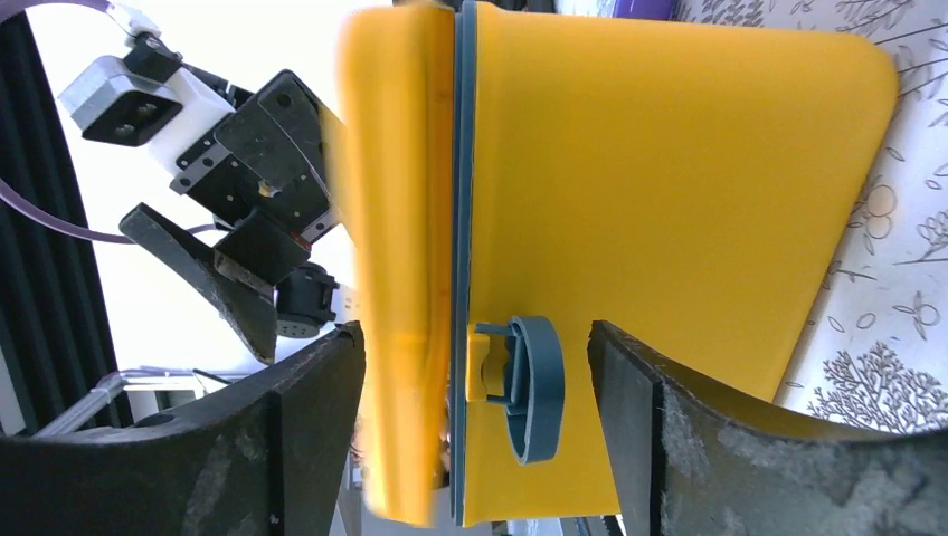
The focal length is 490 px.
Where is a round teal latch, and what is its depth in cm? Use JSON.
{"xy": [531, 401], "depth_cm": 13.7}
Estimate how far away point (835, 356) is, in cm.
16.4
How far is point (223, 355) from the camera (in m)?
1.163
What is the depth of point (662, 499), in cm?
9.1
